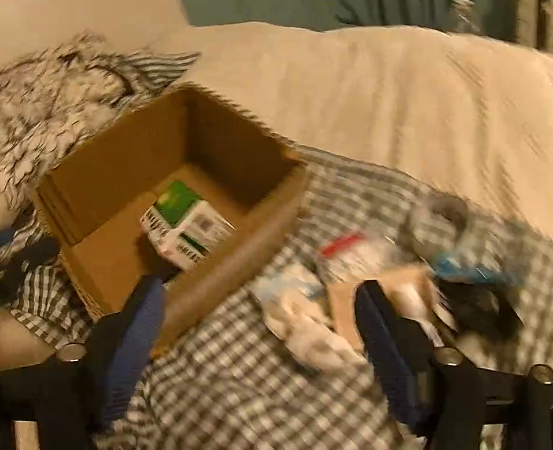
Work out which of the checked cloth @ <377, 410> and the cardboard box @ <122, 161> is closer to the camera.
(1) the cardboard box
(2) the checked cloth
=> (2) the checked cloth
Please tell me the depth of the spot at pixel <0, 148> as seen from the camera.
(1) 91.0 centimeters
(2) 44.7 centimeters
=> (2) 44.7 centimeters
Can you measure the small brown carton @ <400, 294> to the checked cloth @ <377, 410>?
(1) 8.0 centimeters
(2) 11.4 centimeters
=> (2) 11.4 centimeters
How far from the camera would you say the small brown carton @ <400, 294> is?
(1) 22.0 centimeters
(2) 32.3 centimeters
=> (2) 32.3 centimeters
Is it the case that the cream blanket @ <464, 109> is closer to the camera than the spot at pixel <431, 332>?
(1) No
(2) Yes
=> (1) No
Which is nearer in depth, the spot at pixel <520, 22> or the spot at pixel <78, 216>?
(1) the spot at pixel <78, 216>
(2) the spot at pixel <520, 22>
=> (1) the spot at pixel <78, 216>
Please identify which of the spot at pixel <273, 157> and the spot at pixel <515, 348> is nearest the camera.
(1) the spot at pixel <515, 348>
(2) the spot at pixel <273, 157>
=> (1) the spot at pixel <515, 348>
